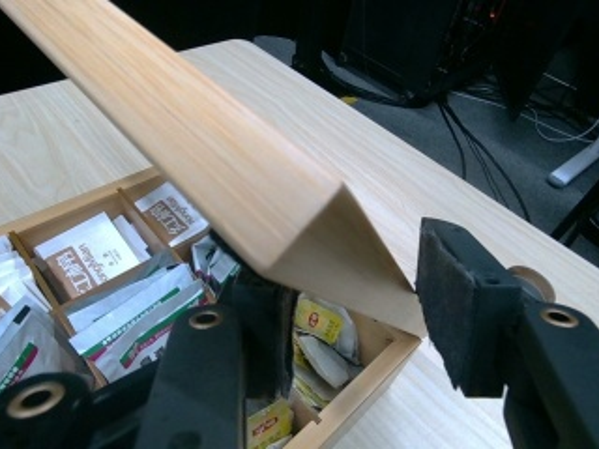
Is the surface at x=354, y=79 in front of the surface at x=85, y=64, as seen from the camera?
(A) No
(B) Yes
(A)
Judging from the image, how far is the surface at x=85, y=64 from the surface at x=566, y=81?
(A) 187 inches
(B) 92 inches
(B)
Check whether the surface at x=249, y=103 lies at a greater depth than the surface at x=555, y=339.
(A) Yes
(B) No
(A)
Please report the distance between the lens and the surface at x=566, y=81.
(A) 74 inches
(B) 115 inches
(A)
